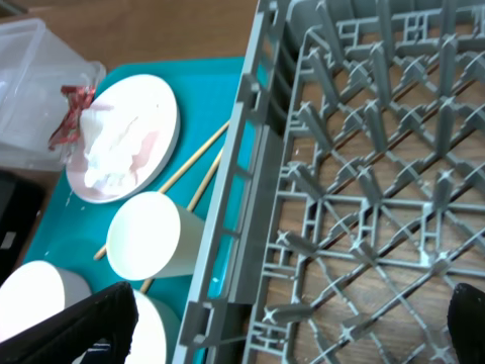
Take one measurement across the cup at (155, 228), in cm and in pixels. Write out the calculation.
Physical size ≈ 7.3 cm
Endpoints: (144, 279), (164, 194)
Apparent size = √((164 - 144)² + (279 - 194)²) = 87 px
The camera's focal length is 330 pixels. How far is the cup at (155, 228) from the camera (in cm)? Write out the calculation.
Distance = focal length × physical size / apparent size = 330 × 7.3 / 87 = 27.7 cm
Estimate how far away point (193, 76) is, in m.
0.45
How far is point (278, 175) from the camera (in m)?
0.33
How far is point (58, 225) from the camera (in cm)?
44.6
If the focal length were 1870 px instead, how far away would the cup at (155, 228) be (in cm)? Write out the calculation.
Distance = focal length × physical size / apparent size = 1870 × 7.3 / 87 = 156.9 cm
